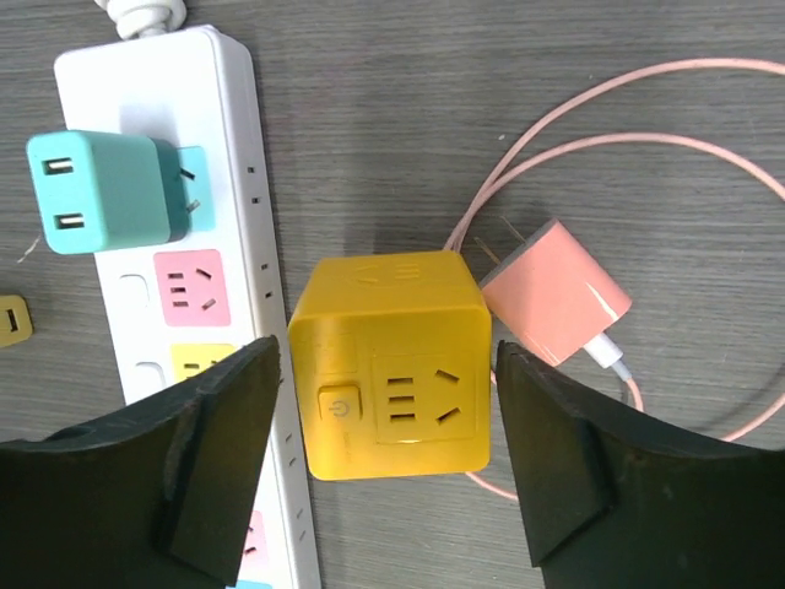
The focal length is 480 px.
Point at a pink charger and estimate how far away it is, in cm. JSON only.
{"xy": [548, 291], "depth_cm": 17.9}
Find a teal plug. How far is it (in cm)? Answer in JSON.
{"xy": [104, 196], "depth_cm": 15.9}
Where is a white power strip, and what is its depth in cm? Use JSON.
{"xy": [180, 88], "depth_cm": 18.8}
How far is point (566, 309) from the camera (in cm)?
17.9
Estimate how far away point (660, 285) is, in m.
0.195
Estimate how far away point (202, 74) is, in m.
0.185
